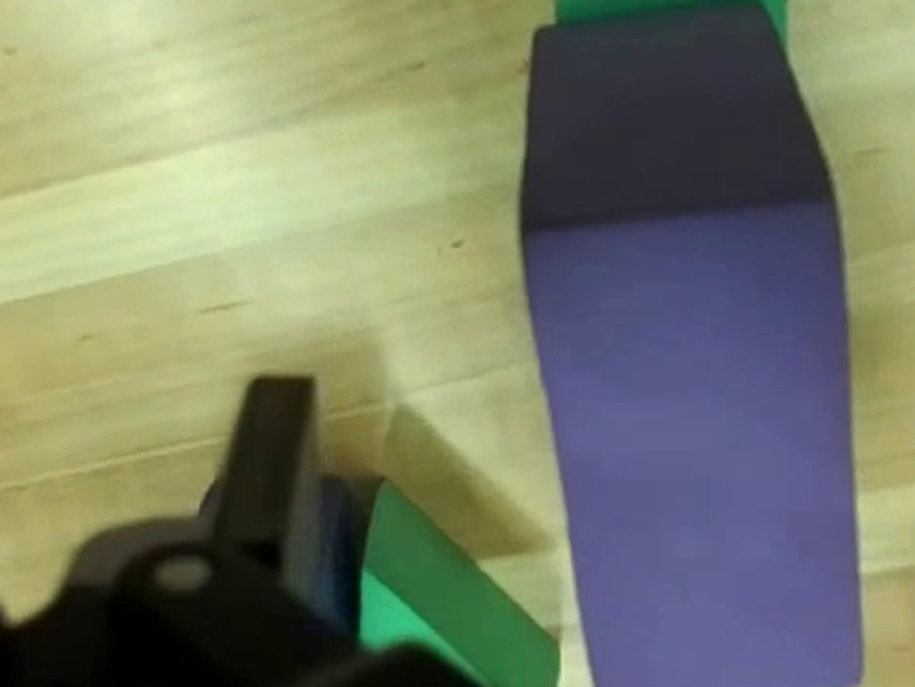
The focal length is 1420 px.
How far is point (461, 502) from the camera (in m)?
0.370
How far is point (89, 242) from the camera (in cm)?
34.4
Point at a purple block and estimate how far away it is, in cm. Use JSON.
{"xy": [699, 357], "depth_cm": 16.8}
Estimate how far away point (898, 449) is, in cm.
35.1
